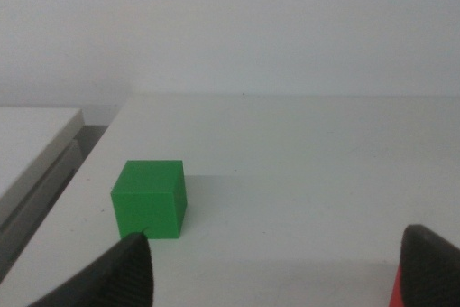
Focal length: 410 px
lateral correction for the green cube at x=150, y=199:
98 mm left
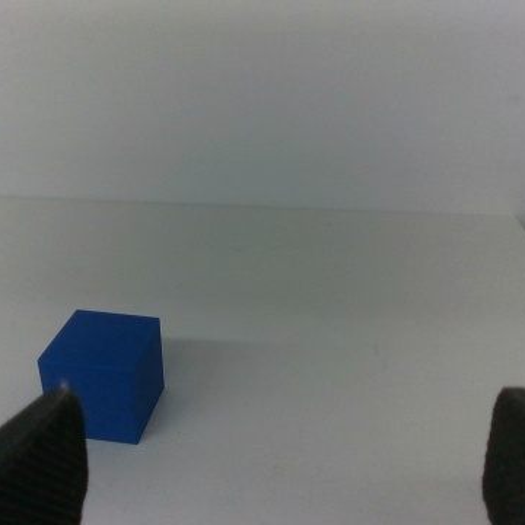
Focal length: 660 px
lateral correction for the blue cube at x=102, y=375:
82 mm left
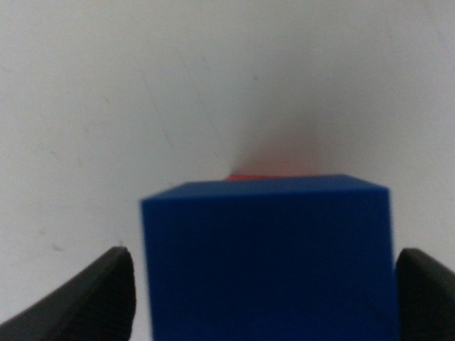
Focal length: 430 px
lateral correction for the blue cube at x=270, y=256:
4 mm right
